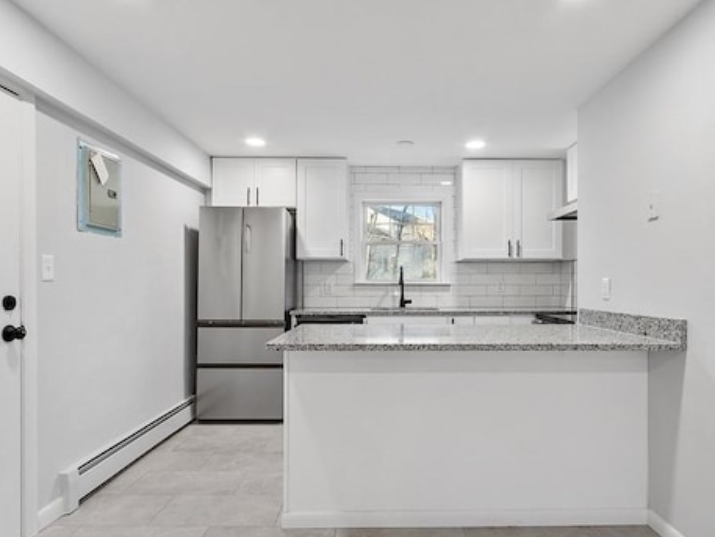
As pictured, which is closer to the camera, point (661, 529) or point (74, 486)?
point (661, 529)

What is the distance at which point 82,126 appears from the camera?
292 centimetres

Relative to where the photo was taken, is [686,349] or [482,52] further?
[482,52]

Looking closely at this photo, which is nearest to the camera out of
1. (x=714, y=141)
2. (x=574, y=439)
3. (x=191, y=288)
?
(x=714, y=141)

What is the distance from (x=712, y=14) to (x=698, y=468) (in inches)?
70.4

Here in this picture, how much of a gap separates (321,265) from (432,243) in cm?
110

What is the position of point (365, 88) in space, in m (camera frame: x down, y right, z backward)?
(-1.04, 0.05, -3.11)

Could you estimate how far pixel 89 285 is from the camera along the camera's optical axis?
298 centimetres

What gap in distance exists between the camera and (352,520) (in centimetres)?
244

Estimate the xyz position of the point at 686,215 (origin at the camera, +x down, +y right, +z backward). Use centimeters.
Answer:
(-22, 136, -214)

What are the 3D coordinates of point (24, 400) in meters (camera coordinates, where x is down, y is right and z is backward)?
(0.58, -1.46, -2.43)

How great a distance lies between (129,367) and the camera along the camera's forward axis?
343cm

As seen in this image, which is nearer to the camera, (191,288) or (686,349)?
(686,349)

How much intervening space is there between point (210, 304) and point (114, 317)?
46.8 inches

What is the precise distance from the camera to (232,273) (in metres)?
4.41

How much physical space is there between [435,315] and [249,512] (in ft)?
7.98

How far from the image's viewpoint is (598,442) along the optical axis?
241 centimetres

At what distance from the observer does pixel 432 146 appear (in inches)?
172

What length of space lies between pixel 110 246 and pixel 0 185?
35.9 inches

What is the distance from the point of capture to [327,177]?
15.9ft

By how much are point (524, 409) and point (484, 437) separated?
0.75 ft

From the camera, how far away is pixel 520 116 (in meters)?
3.57

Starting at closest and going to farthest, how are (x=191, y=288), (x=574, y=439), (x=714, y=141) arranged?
(x=714, y=141)
(x=574, y=439)
(x=191, y=288)
